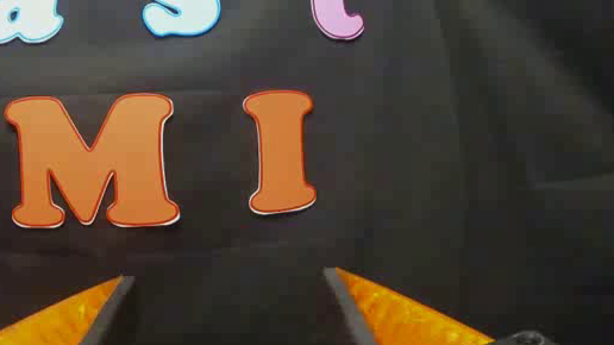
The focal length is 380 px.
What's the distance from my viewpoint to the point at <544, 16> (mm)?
763 millimetres
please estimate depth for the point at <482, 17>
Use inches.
36.4 inches
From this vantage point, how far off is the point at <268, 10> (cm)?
86.3 centimetres
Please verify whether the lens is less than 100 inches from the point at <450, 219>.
yep
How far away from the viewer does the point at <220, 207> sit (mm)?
832 millimetres
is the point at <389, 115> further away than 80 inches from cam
nope
